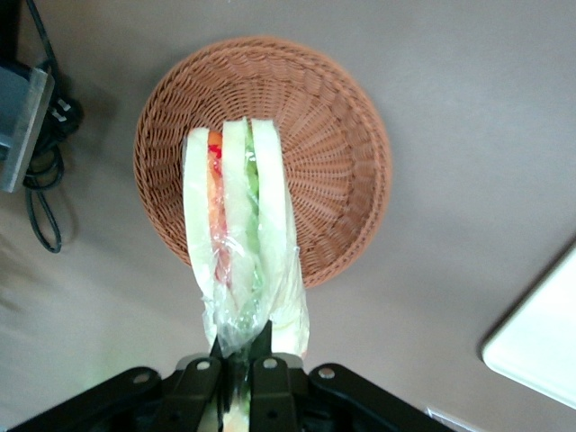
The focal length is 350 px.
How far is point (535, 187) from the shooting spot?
0.42 m

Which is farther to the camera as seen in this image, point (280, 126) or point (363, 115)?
point (280, 126)

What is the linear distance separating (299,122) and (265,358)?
32.9cm

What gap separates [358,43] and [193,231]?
323 mm

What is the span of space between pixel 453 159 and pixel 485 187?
0.06 m

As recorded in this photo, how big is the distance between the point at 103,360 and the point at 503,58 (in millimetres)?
733

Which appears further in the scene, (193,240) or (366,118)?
(366,118)

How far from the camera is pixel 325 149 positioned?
0.41m

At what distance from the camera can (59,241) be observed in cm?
50.7

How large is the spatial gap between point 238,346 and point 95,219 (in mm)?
450

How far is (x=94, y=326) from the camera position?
0.58 m

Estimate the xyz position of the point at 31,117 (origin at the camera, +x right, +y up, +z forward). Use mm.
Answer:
(-280, 112, 376)

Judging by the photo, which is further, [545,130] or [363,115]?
[545,130]

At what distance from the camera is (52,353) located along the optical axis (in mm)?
614

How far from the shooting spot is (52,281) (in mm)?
556

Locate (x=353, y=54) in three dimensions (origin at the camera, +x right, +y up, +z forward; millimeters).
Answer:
(70, 185, 387)

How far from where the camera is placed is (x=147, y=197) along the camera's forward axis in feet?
1.37

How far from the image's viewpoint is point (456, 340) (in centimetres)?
50.8

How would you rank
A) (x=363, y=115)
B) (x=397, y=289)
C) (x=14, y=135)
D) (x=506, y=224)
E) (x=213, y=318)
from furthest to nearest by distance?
1. (x=397, y=289)
2. (x=506, y=224)
3. (x=14, y=135)
4. (x=363, y=115)
5. (x=213, y=318)

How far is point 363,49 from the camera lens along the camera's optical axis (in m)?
0.39

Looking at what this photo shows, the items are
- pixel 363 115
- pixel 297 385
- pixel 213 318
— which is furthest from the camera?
pixel 363 115

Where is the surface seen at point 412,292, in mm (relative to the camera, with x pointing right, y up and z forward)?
(171, -101, 488)

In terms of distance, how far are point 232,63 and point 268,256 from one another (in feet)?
0.93
